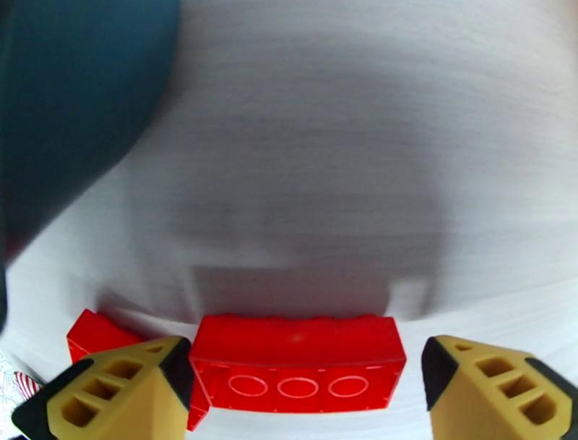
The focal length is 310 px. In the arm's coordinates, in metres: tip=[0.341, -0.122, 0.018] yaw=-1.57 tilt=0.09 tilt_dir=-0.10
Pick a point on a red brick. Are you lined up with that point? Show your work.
Red brick: pixel (297, 344)
Going straight down, the gripper lands at: (305, 363)
Offset right in the picture ≈ -0.003 m
Offset up in the picture ≈ 0.013 m
Picture right, in the arm's axes = (cos(yaw), sin(yaw)) = (cos(-1.57), sin(-1.57)) = (0.001, -1.000)
Picture up, in the arm's axes = (-sin(yaw), cos(yaw)) = (1.000, 0.001)
Move = offset right × picture right + offset up × picture up = -0.003 × (0.001, -1.000) + 0.013 × (1.000, 0.001) = (0.013, 0.003) m
Goal = tip + move = (0.341, -0.122) + (0.013, 0.003) = (0.354, -0.119) m
Length of the move = √(0.013² + 0.003²) = 0.013 m
Lined up (within 0.02 m)? 0.013 < 0.02, so yes
